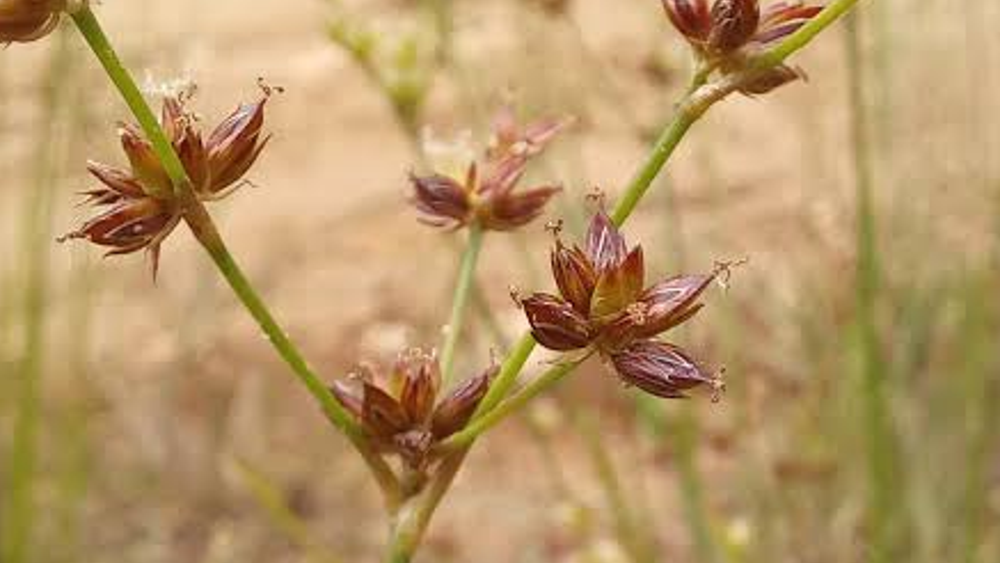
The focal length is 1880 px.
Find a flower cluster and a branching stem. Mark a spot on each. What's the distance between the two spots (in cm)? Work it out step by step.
Flower cluster: at (149, 184), depth: about 7.8 cm
Branching stem: at (223, 250), depth: about 7.8 cm
Difference in the image plane: about 0.4 cm
Depth difference = 7.8 - 7.8 = 0.0 cm
Total distance = sqrt(difference in the image plane^2 + depth difference^2) = sqrt(0.4^2 + 0.0^2) = 0.4 cm
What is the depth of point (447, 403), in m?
0.082
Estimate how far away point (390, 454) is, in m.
0.084
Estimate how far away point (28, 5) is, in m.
0.077
